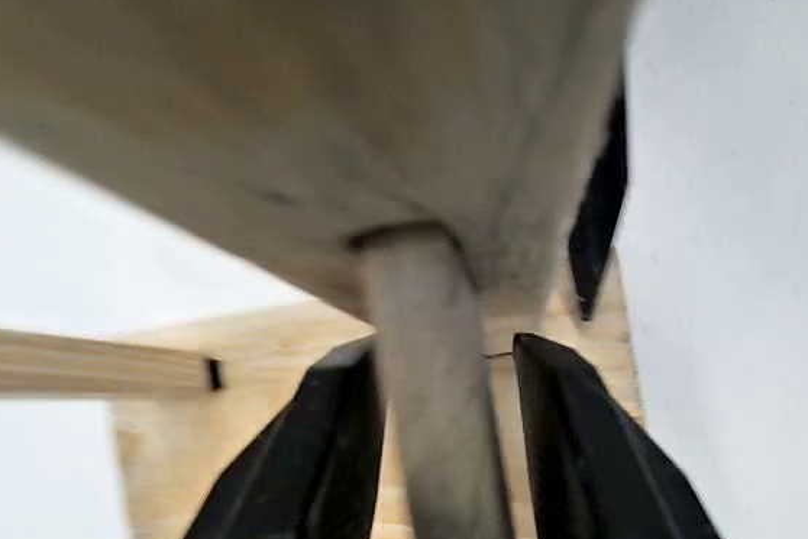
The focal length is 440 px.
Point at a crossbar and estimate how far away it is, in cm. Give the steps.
Location: (433, 474)
Edges: (397, 434), (495, 413)
Apparent size = √((495 - 397)² + (434 - 413)²) = 100 px
Physical size ≈ 1.5 cm
Distance from the camera = focal length · physical size / apparent size = 440 · 1.5 / 100 = 6.6 cm
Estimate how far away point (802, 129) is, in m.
0.172
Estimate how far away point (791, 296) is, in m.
0.171
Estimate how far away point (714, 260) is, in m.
0.178
